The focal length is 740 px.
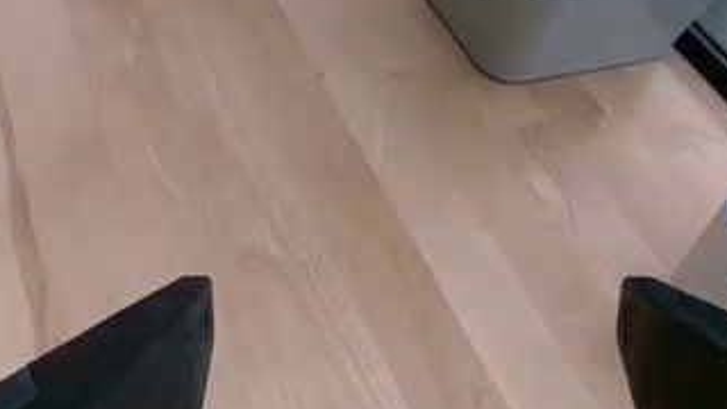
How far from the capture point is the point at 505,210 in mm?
441

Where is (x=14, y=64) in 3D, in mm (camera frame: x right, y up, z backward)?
(-206, 82, -426)

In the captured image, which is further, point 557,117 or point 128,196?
point 557,117

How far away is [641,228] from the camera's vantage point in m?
0.457

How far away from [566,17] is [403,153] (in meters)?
0.137

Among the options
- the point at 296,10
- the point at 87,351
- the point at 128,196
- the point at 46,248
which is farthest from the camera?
the point at 296,10

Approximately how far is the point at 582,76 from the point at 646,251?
0.154 m

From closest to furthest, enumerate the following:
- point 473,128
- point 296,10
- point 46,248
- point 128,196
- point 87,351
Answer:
point 87,351 → point 46,248 → point 128,196 → point 473,128 → point 296,10

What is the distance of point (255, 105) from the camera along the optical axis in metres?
0.450

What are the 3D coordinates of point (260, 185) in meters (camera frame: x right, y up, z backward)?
(-0.058, 0.011, -0.412)

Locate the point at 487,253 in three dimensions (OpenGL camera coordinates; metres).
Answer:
(0.069, -0.027, -0.417)

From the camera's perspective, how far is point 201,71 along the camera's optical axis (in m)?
0.457

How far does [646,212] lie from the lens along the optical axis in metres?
0.466

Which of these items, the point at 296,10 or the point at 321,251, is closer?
the point at 321,251

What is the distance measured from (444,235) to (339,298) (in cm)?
7.7

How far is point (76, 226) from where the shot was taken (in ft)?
1.214

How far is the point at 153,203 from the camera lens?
15.29 inches

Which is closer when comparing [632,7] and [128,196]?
[128,196]

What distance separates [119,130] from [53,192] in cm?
5.4

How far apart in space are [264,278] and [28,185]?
0.133 m

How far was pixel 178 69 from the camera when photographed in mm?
454

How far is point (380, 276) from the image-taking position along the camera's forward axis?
0.392 meters
